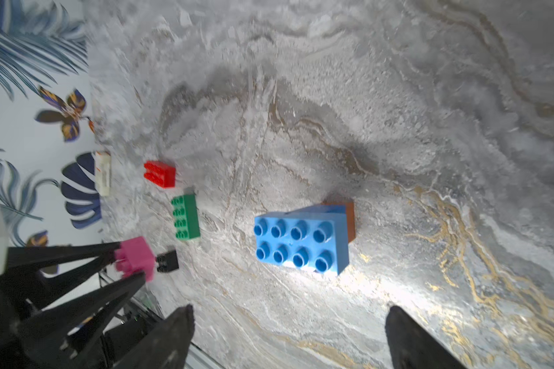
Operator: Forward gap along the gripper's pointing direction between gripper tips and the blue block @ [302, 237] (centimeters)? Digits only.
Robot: 4.8
